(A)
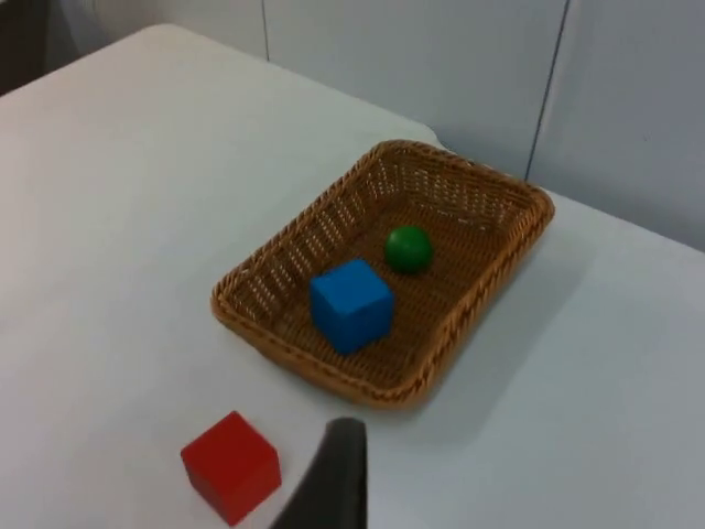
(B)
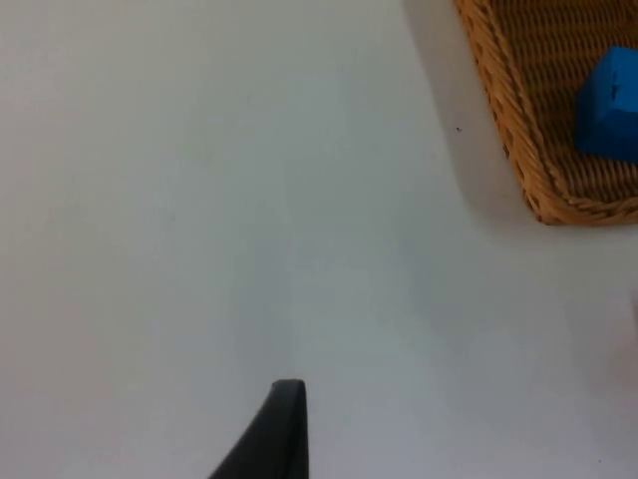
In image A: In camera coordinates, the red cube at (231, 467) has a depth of 0.45 m.
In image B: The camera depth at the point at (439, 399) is 0.37 m.
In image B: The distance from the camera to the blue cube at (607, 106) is 0.38 m.
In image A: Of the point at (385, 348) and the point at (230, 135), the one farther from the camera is the point at (230, 135).
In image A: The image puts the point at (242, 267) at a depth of 0.57 m.
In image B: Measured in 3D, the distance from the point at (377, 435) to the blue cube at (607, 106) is 0.25 m.
